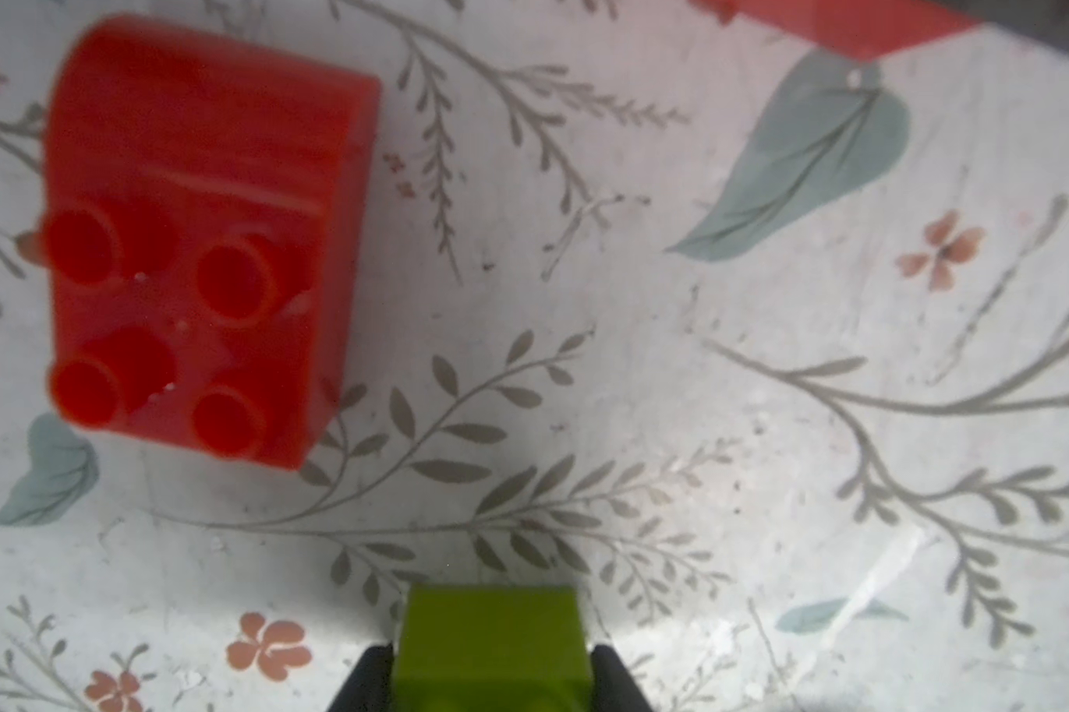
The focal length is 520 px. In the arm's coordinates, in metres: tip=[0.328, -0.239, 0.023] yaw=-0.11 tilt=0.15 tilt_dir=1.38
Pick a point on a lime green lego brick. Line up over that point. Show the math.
Lime green lego brick: pixel (493, 685)
Where the gripper would land: (484, 670)
Error right in the image: about 0.001 m
Error up in the image: about 0.009 m, after correcting for the viewing angle (in raw pixels, the point is below the landing spot)
Image right, in the arm's axes = (cos(yaw), sin(yaw)) = (cos(-0.11), sin(-0.11)) = (0.994, -0.110)
Image up, in the arm's axes = (-sin(yaw), cos(yaw)) = (0.110, 0.994)
Move = error right * image right + error up * image up = 0.001 * (0.994, -0.110) + 0.009 * (0.110, 0.994) = (0.002, 0.009) m
Target = tip + move = (0.328, -0.239) + (0.002, 0.009) = (0.330, -0.230) m
Length of the move = sqrt(0.002^2 + 0.009^2) = 0.009 m
Already lined up (within 0.02 m)? 0.009 < 0.02, so yes
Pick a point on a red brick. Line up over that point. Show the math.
Red brick: pixel (199, 248)
Where the gripper would land: (484, 670)
Error right in the image: about -0.032 m
Error up in the image: about 0.073 m
Image right, in the arm's axes = (cos(yaw), sin(yaw)) = (cos(-0.11), sin(-0.11)) = (0.994, -0.110)
Image up, in the arm's axes = (-sin(yaw), cos(yaw)) = (0.110, 0.994)
Move = error right * image right + error up * image up = -0.032 * (0.994, -0.110) + 0.073 * (0.110, 0.994) = (-0.024, 0.076) m
Target = tip + move = (0.328, -0.239) + (-0.024, 0.076) = (0.304, -0.163) m
Length of the move = sqrt((-0.024)^2 + 0.076^2) = 0.080 m
Already lined up (within 0.02 m)? 0.080 >= 0.02, so no
